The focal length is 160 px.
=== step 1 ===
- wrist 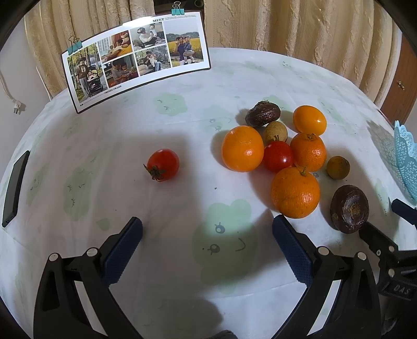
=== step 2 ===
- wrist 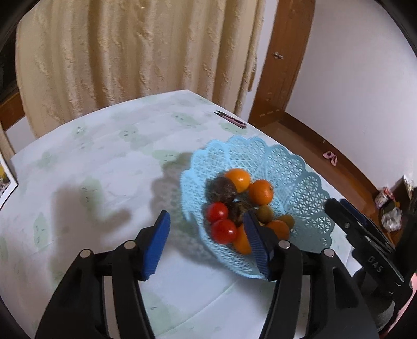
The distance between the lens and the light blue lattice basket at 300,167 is 23.7 centimetres.
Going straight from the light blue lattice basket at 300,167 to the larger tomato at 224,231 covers 17.4 centimetres.
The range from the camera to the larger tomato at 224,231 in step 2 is 15.8 centimetres.
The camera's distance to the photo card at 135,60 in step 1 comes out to 22.4 centimetres.
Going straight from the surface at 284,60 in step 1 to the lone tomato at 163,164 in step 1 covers 44.8 centimetres.
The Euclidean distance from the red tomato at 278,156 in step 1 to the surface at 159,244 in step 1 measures 11.6 centimetres.
